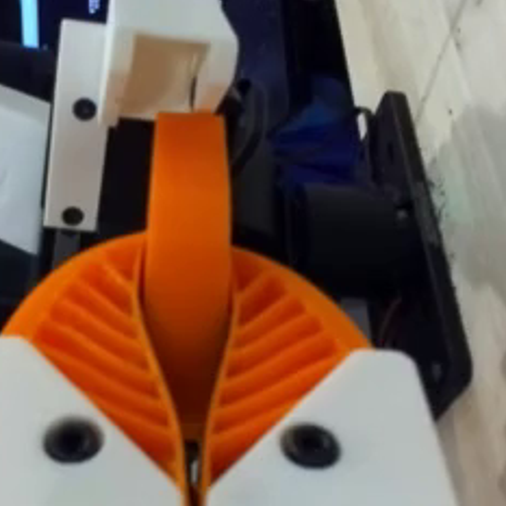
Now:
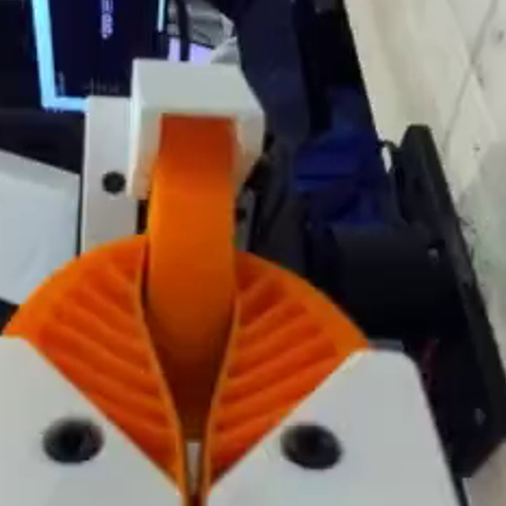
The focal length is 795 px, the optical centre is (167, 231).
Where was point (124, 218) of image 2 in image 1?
[94, 146]
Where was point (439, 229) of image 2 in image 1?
[409, 191]
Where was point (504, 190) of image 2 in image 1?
[475, 152]
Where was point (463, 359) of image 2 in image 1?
[425, 319]
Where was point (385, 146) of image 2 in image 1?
[361, 113]
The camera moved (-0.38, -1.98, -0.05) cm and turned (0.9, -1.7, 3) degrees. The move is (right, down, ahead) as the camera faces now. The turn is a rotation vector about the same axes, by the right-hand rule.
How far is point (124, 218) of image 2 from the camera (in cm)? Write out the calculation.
Match in image 1: (94, 146)
Lens distortion: small
With the camera's turn undone = (94, 146) rotated by (-0.9, 1.7, -3) degrees = (114, 162)
Shift in y = 162 - 218 = -56 px
Pixels from centre = 162 - 231 = -69 px
Depth = (focal length × move down - pixels from centre × move ahead) / shift = (795 × (-1.98) - (-69) × (-0.05)) / (-56) = (-1574.1 - 3.45) / (-56) = -1577.55 / (-56) = 28.2 cm
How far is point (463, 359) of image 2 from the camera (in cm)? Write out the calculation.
Match in image 1: (425, 319)
Lens distortion: small
With the camera's turn undone = (425, 319) rotated by (-0.9, 1.7, -3) degrees = (456, 318)
Shift in y = 318 - 359 = -41 px
Pixels from centre = 318 - 231 = 87 px
Depth = (focal length × move down - pixels from centre × move ahead) / shift = (795 × (-1.98) - 87 × (-0.05)) / (-41) = (-1574.1 - (-4.35)) / (-41) = -1569.75 / (-41) = 38.3 cm
